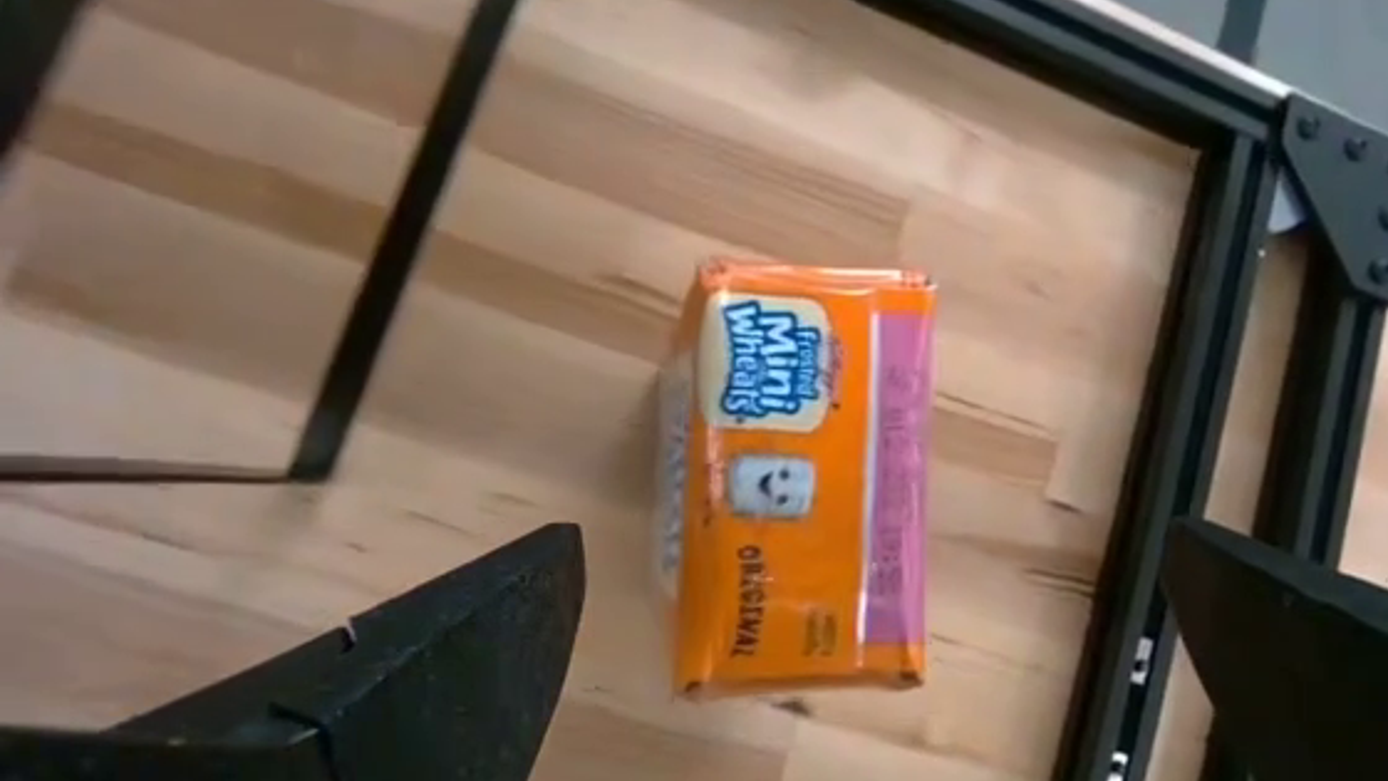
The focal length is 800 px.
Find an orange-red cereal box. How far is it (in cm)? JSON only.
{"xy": [796, 385], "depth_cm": 13.2}
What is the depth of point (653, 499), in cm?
24.2
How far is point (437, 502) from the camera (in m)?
0.231
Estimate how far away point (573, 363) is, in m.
0.243
